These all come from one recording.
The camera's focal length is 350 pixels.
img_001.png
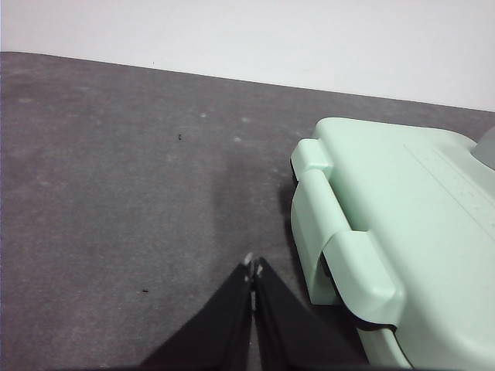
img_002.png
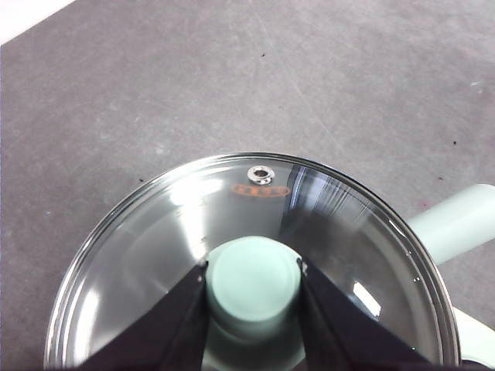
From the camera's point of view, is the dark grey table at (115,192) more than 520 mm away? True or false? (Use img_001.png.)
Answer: False.
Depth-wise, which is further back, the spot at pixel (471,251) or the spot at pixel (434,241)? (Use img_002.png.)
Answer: The spot at pixel (471,251).
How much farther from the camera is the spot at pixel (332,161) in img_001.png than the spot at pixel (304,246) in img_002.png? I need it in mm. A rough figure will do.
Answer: 120 mm.
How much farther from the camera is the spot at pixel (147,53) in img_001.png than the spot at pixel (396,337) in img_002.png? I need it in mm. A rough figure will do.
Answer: 568 mm.
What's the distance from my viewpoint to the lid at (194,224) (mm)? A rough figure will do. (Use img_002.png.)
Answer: 165 mm.
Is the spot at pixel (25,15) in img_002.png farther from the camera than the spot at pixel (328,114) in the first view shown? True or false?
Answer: False.
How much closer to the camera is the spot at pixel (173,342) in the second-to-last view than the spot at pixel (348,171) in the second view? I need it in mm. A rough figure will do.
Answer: 278 mm.
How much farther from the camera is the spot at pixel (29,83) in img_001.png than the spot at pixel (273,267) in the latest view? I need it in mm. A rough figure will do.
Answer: 409 mm.
